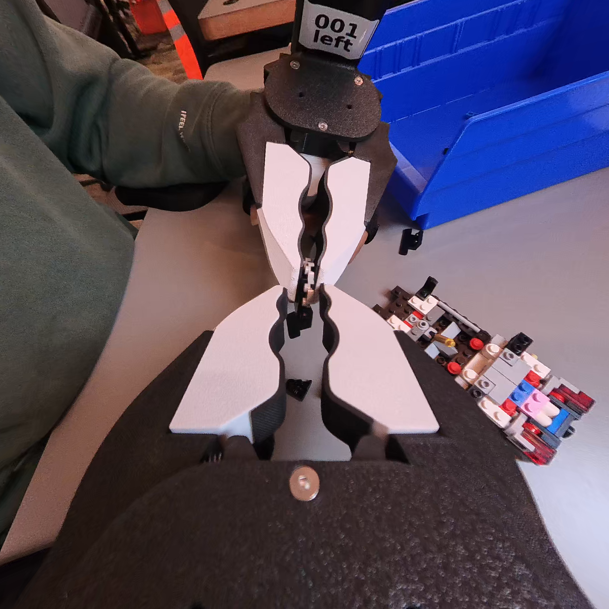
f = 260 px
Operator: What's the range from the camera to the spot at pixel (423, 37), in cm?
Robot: around 28 cm
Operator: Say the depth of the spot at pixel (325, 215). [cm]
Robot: around 16 cm
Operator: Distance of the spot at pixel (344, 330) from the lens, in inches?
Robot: around 4 in
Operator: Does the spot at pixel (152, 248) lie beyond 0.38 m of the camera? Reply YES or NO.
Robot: NO
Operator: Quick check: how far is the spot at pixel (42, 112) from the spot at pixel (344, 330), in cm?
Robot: around 35 cm
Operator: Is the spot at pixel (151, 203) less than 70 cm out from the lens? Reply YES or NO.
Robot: YES
